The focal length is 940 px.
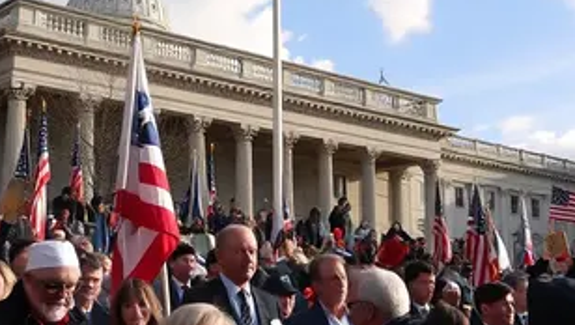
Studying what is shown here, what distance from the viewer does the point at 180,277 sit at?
10248mm

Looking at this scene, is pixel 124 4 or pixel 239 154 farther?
pixel 124 4

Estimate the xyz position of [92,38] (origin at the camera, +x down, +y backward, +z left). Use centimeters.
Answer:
(-490, -3702, 770)

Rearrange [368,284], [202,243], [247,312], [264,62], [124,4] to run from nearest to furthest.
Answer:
[368,284] < [247,312] < [202,243] < [264,62] < [124,4]

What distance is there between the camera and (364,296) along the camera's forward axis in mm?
5567

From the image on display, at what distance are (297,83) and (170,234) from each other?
3742cm

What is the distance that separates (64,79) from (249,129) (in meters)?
9.68

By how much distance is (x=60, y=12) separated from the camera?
119ft

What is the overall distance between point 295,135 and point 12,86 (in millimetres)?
14519

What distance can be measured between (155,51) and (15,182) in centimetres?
1533

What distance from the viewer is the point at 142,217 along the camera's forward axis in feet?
27.5

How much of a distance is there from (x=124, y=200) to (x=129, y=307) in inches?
113

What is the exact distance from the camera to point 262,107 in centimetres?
4321

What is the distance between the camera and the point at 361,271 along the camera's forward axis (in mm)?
5846

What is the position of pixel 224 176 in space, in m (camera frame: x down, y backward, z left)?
(0.66, -45.51, 3.01)

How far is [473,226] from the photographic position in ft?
77.8

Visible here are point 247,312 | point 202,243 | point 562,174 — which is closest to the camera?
point 247,312

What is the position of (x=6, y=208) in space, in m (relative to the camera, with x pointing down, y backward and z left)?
(1.09, -22.89, 6.78)

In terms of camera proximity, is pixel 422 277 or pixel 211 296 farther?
pixel 422 277

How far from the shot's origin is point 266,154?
4782cm

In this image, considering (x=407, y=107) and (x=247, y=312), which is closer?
(x=247, y=312)

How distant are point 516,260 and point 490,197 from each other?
29.0 feet

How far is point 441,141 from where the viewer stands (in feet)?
175
